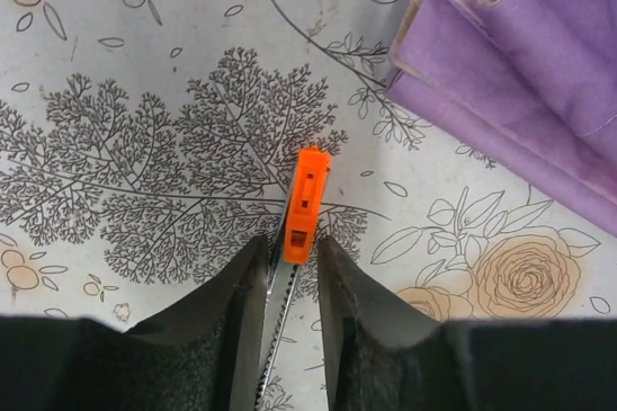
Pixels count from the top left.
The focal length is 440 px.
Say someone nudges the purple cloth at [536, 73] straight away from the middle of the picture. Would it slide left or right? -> right
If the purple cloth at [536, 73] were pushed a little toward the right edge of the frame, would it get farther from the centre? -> yes
